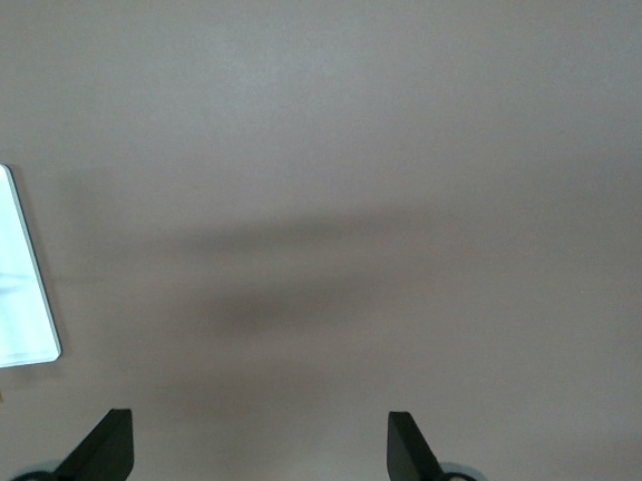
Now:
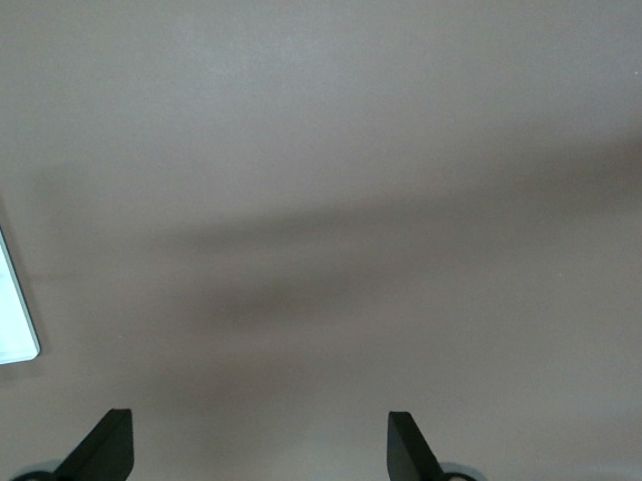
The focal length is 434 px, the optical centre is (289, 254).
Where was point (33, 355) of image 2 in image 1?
[55, 357]
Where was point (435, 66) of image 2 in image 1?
[463, 81]
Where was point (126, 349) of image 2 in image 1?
[146, 353]
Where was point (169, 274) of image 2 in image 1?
[192, 280]
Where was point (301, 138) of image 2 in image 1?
[327, 150]
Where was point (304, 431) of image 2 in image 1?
[319, 441]
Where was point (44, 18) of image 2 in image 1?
[80, 27]
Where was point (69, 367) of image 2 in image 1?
[89, 370]
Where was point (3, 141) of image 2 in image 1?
[35, 146]
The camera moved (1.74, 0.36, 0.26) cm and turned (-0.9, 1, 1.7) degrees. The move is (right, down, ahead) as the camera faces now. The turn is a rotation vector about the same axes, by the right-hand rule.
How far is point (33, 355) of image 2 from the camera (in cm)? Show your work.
Match in image 1: (55, 357)
Lens distortion: small
Corrected for the turn = (55, 357) rotated by (0.9, -1, -1.7) degrees = (49, 358)
Shift in x = 49 - 33 = 16 px
Pixels from centre = 49 - 289 = -240 px
Depth = (focal length · move right - pixels from centre · move ahead) / shift = (434 · 1.74 - (-240) · 0.26) / 16 = (755.16 - (-62.4)) / 16 = 817.56 / 16 = 51.1 cm
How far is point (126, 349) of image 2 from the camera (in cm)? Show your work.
Match in image 1: (146, 353)
Lens distortion: small
Corrected for the turn = (146, 353) rotated by (0.9, -1, -1.7) degrees = (141, 351)
Shift in x = 141 - 126 = 15 px
Pixels from centre = 141 - 289 = -148 px
Depth = (focal length · move right - pixels from centre · move ahead) / shift = (434 · 1.74 - (-148) · 0.26) / 15 = (755.16 - (-38.48)) / 15 = 793.64 / 15 = 52.9 cm
